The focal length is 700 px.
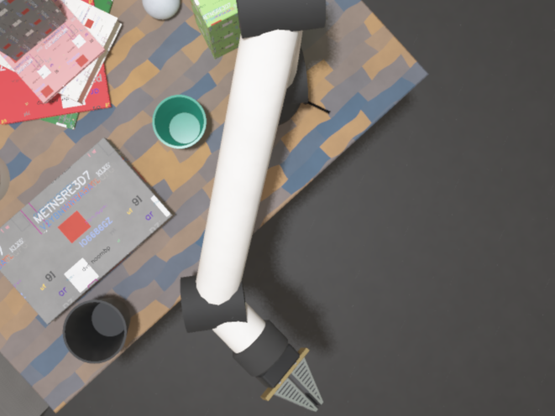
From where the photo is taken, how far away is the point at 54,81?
39.16 inches

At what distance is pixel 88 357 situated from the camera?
0.965m

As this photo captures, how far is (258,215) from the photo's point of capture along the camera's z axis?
3.529 ft

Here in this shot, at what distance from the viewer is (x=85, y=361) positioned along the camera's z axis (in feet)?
3.129

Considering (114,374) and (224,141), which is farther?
(114,374)

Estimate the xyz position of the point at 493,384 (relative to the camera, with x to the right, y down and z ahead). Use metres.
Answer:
(0.599, 0.491, 1.975)

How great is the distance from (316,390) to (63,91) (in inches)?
21.92

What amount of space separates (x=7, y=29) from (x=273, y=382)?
57.7cm

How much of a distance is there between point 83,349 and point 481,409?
1349 mm

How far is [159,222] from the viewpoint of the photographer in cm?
101.8

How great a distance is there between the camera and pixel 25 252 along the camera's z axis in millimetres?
1010

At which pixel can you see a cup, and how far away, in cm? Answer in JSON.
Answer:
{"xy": [179, 122], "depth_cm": 106.4}

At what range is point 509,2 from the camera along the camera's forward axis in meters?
1.964

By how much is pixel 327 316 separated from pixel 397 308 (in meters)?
0.195

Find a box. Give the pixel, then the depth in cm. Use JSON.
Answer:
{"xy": [76, 230], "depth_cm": 101.3}

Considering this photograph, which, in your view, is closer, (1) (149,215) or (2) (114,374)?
(1) (149,215)

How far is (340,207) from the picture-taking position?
1949mm

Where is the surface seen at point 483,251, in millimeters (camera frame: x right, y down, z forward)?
(572, 120, 1969)
